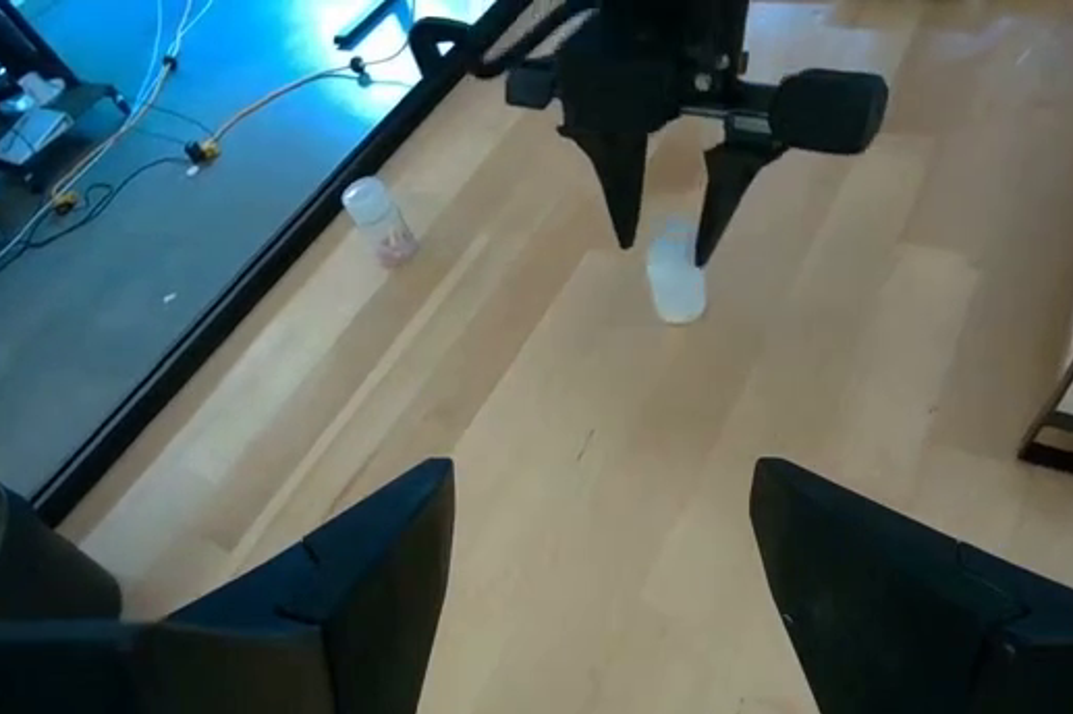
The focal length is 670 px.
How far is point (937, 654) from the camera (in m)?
0.062
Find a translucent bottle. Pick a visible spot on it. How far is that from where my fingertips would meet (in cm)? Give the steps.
Where the fingertips would meet: at (601, 497), depth ≈ 11.0 cm
Translucent bottle: at (370, 206), depth ≈ 48.9 cm
Ahead = object depth − fingertip depth = 48.9 − 11.0 = 37.9 cm
Right of the fingertips ≈ -13.3 cm
Down from the fingertips ≈ -14.6 cm
Total distance = √(ahead² + right² + down²) = √(37.9² + (-13.3)² + (-14.6)²) = 42.7 cm
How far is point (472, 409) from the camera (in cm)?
42.5
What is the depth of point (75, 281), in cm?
244.1
